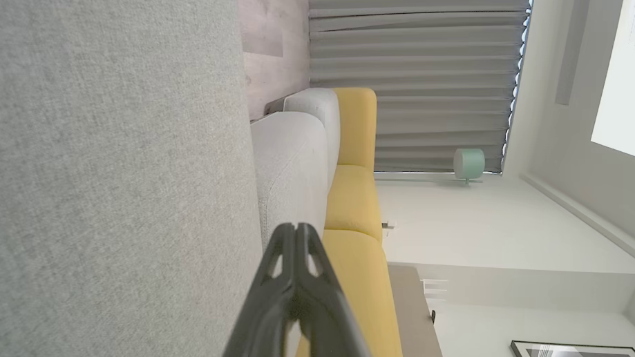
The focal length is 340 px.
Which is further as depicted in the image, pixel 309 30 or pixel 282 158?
pixel 309 30

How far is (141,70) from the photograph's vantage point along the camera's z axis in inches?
6.65

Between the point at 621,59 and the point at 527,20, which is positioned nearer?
the point at 621,59

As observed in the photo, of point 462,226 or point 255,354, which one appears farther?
point 462,226

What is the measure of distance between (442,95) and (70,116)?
3.757 m

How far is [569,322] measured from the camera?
1925mm

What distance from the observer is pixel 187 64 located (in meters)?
0.219

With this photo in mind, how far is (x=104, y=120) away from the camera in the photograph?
0.142m

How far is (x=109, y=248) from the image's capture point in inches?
5.57

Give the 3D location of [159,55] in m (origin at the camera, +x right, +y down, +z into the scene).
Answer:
(-0.088, -0.069, 0.186)

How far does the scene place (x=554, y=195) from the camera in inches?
118.83

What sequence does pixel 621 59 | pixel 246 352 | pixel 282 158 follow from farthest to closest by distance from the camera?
pixel 621 59 → pixel 282 158 → pixel 246 352

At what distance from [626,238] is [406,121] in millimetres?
2029

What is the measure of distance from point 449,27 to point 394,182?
153.1cm

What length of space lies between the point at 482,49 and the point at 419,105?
0.747 meters

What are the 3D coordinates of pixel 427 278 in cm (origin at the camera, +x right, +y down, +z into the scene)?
(65.8, 60.4, 203.8)

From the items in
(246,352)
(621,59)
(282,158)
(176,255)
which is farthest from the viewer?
(621,59)

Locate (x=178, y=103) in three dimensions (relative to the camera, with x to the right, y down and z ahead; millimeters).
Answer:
(-85, -46, 204)

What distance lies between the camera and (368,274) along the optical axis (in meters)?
1.398

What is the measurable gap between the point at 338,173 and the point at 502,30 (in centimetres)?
217.2

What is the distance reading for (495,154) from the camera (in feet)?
12.112

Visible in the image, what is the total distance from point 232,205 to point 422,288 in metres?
1.749

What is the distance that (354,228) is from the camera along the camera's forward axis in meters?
1.806
